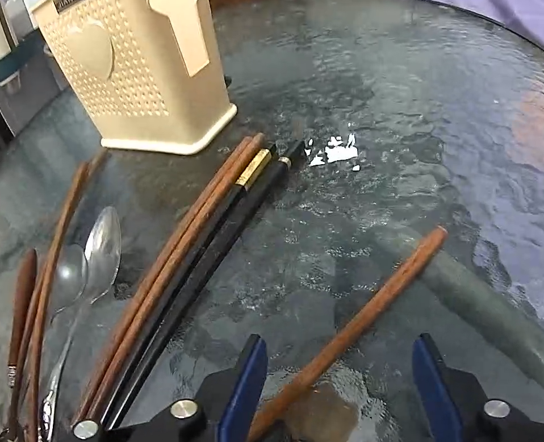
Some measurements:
**From the camera, how far is the surface at <522, 335>?
A: 11.7cm
B: 2.7cm
C: 5.6cm**
A

**Estimate the camera's range to the metal spoon at <103, 248>.
A: 37.6cm
B: 18.6cm**
B

**Which of the cream utensil holder at <134, 72> and the lone brown chopstick at <367, 316> is the camera farther from?
A: the cream utensil holder
B: the lone brown chopstick**
A

**Based on this photo, what's the distance between the metal spoon at <103, 248> and the cream utensil holder at <134, 72>?
A: 11.9cm
B: 6.5cm**
A

**Is the surface at <451, 199> located more distant from the camera compared to the surface at <422, 283>?
A: Yes
B: No**
A

**Find the distance between the surface at <528, 222> and the camera.
A: 15.2cm
B: 8.5cm**
A

**Could you work out the distance between the surface at <220, 213> and the surface at <528, 222>?
A: 17.3cm
B: 8.2cm**
A

**If I drew a straight line from the lone brown chopstick at <367, 316> to the surface at <402, 214>, how long would it be?
A: 6.4cm
B: 3.3cm**
A

